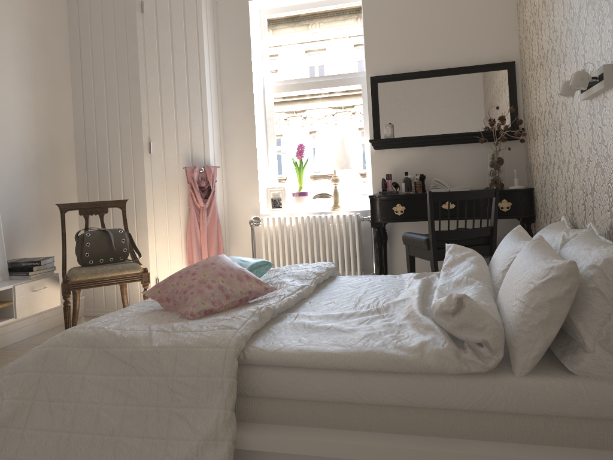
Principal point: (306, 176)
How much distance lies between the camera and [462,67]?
12.9 feet

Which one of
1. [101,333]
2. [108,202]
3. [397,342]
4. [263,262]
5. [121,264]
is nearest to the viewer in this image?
[397,342]

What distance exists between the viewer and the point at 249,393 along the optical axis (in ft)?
5.02

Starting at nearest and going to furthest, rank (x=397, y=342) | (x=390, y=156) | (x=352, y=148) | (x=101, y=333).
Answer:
(x=397, y=342) < (x=101, y=333) < (x=390, y=156) < (x=352, y=148)

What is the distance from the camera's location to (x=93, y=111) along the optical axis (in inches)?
160

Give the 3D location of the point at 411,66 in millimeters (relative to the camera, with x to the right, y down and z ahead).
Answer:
(805, -847, 4046)

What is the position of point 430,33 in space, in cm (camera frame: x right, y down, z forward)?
(94, -109, 400)

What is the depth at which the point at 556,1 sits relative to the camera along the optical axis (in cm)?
243

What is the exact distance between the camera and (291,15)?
4606 millimetres

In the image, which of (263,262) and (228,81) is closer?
(263,262)

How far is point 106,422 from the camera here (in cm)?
153

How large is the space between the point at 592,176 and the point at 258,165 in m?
2.87

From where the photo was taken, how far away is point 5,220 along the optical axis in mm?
3458

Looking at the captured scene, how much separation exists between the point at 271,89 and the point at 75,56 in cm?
159

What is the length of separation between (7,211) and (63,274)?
60 cm

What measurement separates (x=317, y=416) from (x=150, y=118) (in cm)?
302

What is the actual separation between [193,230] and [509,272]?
279 centimetres

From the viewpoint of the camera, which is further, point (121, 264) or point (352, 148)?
point (352, 148)

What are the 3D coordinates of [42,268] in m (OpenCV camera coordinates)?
(-1.66, 0.58, 3.32)

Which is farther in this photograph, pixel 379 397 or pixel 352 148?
pixel 352 148

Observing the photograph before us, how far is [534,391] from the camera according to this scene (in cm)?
132

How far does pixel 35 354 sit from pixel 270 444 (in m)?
0.84

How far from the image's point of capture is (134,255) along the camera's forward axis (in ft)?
11.9
